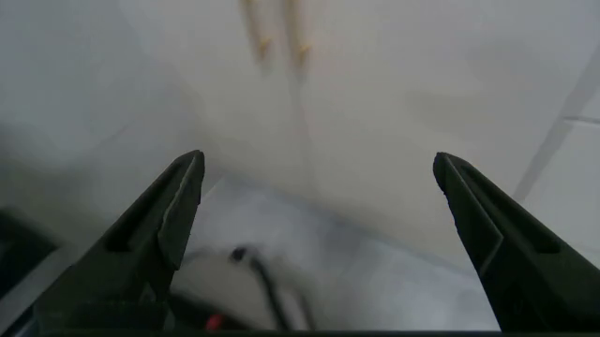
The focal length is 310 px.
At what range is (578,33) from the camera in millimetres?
286

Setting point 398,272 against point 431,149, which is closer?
point 431,149

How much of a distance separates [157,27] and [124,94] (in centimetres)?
19.2

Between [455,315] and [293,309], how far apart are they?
37.8 centimetres

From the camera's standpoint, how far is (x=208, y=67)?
0.640 meters

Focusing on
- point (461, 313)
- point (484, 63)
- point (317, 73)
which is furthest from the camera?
point (461, 313)

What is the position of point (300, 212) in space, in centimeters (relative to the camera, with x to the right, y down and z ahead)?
(0.0, 13.7, 93.5)

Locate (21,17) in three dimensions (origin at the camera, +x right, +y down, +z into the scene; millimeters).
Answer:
(-491, -265, 534)

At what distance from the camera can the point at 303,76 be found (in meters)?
0.509

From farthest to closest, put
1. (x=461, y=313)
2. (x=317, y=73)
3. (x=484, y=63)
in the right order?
(x=461, y=313) > (x=317, y=73) > (x=484, y=63)

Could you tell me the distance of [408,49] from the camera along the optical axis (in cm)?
38.1

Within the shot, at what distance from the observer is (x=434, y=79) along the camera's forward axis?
389 mm

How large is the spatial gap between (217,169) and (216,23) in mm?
590

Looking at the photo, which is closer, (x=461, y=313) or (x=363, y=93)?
(x=363, y=93)

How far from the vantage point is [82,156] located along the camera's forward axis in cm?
70.2

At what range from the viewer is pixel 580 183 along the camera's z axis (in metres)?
0.381

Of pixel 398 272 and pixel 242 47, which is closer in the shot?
pixel 242 47

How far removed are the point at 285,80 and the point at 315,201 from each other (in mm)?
376

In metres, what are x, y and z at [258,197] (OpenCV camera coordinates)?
(-0.137, 0.094, 0.999)

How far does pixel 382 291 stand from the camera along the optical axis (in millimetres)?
760

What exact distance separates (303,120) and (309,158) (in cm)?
11.2

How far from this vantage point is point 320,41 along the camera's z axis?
0.443 meters

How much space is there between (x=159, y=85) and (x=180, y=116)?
10.6 cm
